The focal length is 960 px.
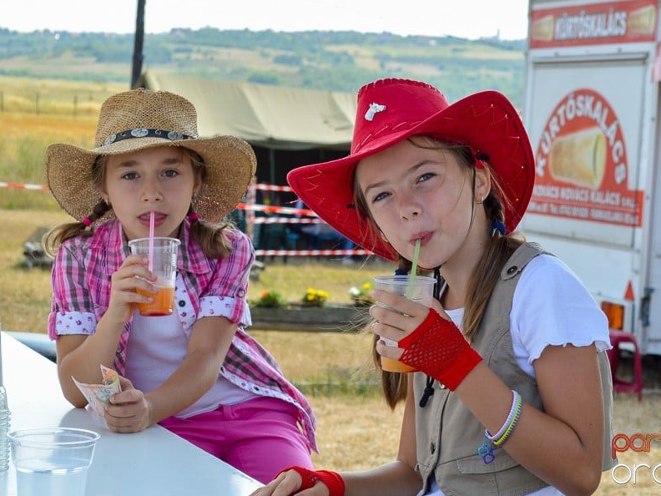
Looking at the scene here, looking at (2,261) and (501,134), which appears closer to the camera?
(501,134)

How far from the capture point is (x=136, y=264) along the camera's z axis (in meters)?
2.52

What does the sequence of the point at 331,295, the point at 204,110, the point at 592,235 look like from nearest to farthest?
the point at 592,235, the point at 331,295, the point at 204,110

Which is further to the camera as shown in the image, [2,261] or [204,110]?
[204,110]

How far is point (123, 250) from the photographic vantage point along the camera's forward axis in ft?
9.81

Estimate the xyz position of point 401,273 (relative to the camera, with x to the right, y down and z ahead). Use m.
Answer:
(0.17, 0.06, 2.32)

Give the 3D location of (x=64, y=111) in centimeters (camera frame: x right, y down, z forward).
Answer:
(-632, -325, 2306)

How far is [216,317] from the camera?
9.60 feet

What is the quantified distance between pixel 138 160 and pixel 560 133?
18.4 ft

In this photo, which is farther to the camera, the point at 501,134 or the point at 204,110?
the point at 204,110

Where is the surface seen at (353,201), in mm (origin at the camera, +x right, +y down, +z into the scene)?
(61, -123, 2561)

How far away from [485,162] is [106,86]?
96.6 ft

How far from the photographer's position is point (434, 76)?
5330cm

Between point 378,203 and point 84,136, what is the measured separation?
738 inches

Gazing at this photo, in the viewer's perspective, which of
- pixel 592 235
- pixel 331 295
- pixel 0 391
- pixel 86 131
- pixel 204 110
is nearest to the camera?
pixel 0 391

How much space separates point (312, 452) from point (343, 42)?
56037 millimetres

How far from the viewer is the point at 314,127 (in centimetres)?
1841

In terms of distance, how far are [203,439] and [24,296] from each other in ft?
31.3

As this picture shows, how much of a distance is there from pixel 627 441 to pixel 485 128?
408 cm

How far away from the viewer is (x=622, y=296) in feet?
23.3

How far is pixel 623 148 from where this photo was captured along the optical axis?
23.4ft

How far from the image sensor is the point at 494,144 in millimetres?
2284

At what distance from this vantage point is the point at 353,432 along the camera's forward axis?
6.33m
